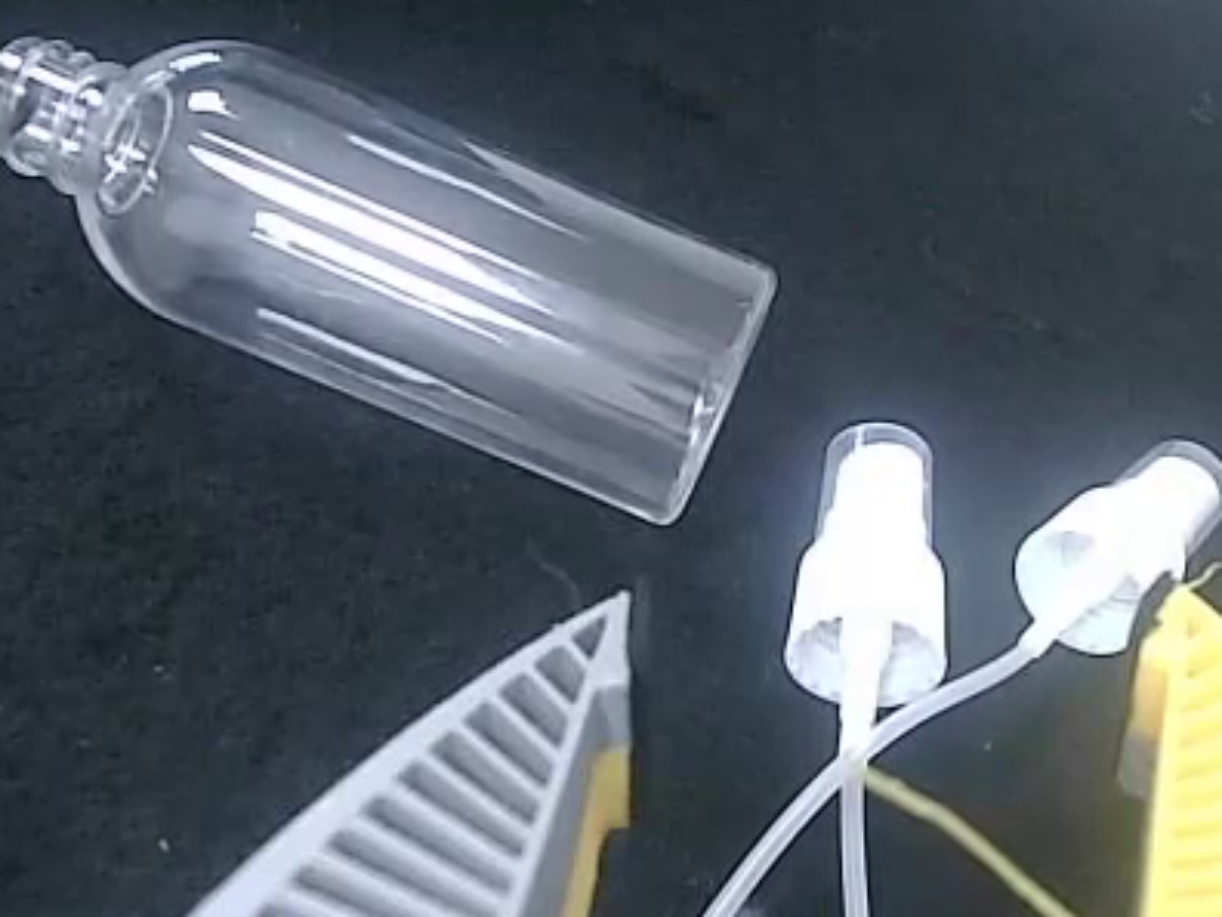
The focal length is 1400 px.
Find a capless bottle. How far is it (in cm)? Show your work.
Position in the image: (381, 276)
Edge pixels: (299, 376), (410, 111)
Apparent size = sqrt((410 - 299)^2 + (376 - 111)^2) = 287 px
True size ≈ 4.5 cm
Depth = focal length * true size / apparent size = 1400 * 4.5 / 287 = 22.0 cm
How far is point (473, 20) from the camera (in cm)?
29.5
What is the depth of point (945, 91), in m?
0.333
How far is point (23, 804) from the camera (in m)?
0.173
